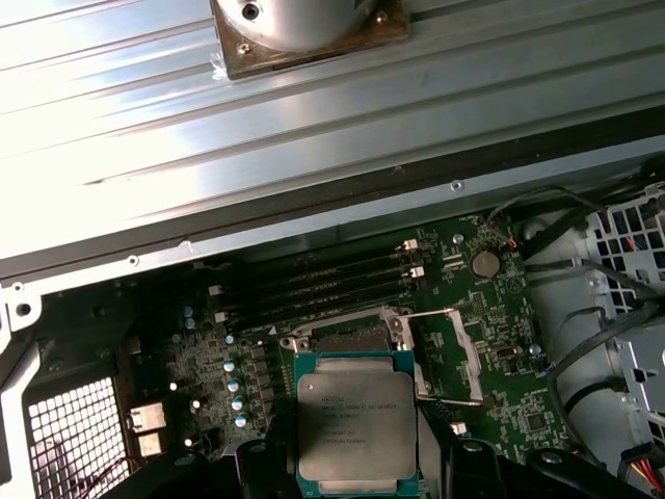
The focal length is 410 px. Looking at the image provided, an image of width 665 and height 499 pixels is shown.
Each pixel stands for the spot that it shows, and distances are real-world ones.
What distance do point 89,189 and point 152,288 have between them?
0.102m

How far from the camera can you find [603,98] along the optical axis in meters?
0.323

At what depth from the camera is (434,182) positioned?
0.171 meters

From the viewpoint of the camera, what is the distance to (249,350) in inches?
12.31

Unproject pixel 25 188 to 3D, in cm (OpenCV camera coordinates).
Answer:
(-25.5, -5.5, 33.8)

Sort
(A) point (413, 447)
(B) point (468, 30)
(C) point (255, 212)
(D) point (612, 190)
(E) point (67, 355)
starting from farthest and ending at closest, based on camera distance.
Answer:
(B) point (468, 30) → (D) point (612, 190) → (E) point (67, 355) → (C) point (255, 212) → (A) point (413, 447)

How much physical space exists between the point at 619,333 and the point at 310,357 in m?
0.197

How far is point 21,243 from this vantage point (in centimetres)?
33.5

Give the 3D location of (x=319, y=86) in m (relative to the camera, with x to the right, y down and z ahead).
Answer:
(-0.010, -0.137, 0.333)

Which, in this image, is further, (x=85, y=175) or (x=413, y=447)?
(x=85, y=175)

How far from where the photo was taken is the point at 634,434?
0.314m

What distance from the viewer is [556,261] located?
1.086 feet

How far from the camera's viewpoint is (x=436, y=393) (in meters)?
0.308

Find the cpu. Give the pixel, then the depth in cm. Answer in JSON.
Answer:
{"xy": [358, 430], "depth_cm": 14.7}

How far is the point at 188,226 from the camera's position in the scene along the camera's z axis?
0.173m

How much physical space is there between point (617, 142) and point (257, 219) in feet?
0.506

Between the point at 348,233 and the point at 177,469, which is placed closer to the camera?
the point at 177,469

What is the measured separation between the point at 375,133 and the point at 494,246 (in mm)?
129
